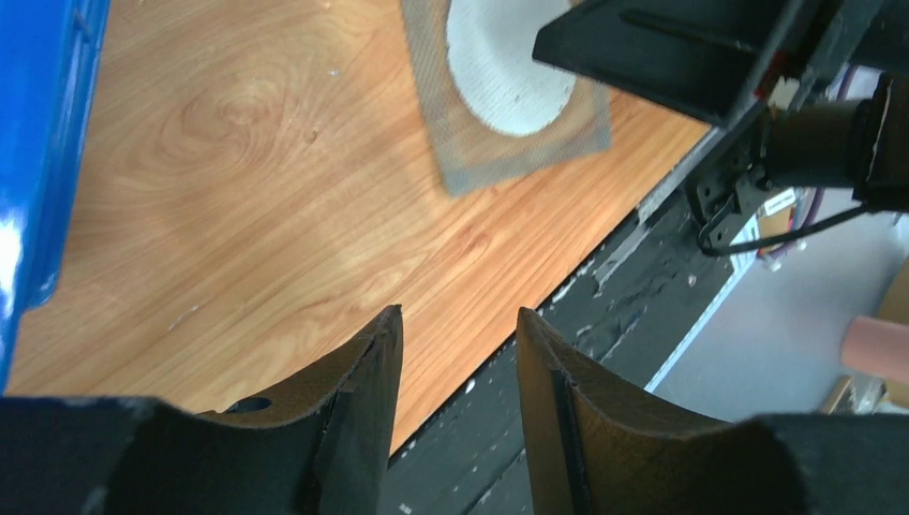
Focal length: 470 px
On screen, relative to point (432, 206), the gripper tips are lower.
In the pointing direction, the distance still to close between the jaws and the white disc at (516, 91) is 13 centimeters.
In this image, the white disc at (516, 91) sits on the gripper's right.
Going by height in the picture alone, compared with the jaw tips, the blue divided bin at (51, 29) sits higher.
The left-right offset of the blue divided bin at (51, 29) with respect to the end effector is 7 centimeters to the left.
